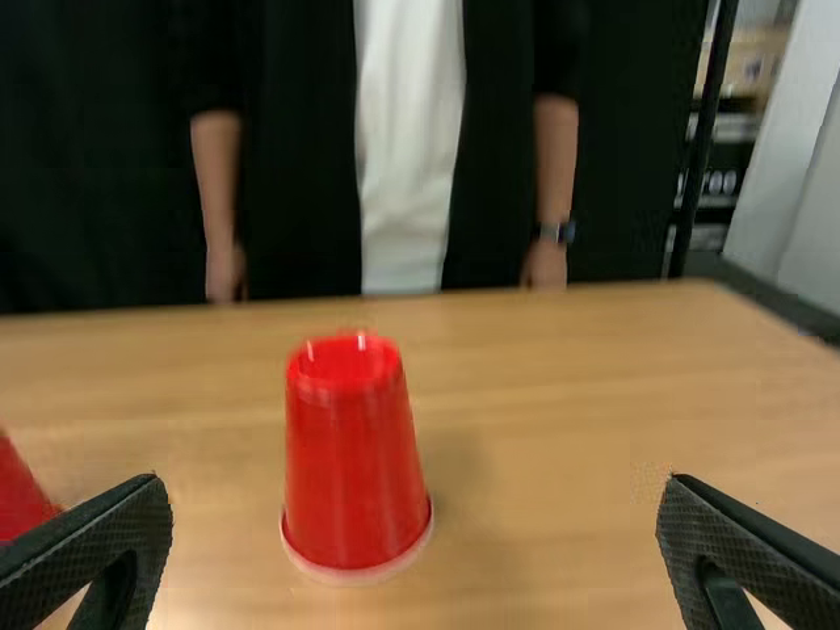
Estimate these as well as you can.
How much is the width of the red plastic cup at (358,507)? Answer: From the image, the width of the red plastic cup at (358,507) is estimated at 72 millimeters.
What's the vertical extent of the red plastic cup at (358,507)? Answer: As it sits, the red plastic cup at (358,507) is 114 millimeters tall.
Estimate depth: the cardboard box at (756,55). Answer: The camera sees the cardboard box at (756,55) at a depth of 1999 millimeters.
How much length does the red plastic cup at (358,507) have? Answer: End to end, the red plastic cup at (358,507) spans about 138 millimeters.
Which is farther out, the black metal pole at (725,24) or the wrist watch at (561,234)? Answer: Comparing how far the black metal pole at (725,24) and the wrist watch at (561,234) are from the camera, the farther is the black metal pole.
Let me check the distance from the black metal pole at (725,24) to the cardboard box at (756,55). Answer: The 3D distance between the black metal pole at (725,24) and the cardboard box at (756,55) comes to 1378 millimeters.
